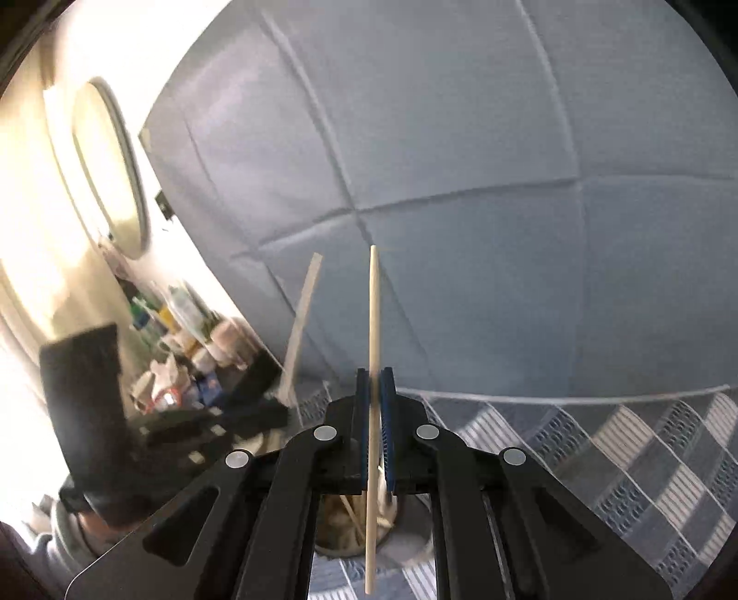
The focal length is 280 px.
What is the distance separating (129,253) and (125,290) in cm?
29.2

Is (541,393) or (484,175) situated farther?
(541,393)

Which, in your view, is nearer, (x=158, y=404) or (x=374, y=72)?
(x=374, y=72)

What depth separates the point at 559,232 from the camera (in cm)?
19.4

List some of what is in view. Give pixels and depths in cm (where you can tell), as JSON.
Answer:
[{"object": "wooden chopstick", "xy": [373, 314]}, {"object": "oval mirror", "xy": [110, 166]}, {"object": "cluttered shelf", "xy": [185, 351], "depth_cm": 69.7}]

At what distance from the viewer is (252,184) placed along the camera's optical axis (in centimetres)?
30.7

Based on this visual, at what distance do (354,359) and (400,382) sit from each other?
0.087 metres

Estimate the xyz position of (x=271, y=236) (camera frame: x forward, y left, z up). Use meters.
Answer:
(0.356, 0.129, 0.094)

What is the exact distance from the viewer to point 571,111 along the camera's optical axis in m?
0.128

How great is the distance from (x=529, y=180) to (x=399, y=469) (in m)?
0.217

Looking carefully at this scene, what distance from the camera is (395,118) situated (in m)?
0.195

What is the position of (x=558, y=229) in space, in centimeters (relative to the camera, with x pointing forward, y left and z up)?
(19.3, -15.9, 6.5)

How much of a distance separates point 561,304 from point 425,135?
0.203 metres

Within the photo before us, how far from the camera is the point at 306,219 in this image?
30.9 centimetres

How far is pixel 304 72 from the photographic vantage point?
0.191 metres

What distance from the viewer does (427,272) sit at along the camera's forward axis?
286 millimetres

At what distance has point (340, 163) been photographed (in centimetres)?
24.4
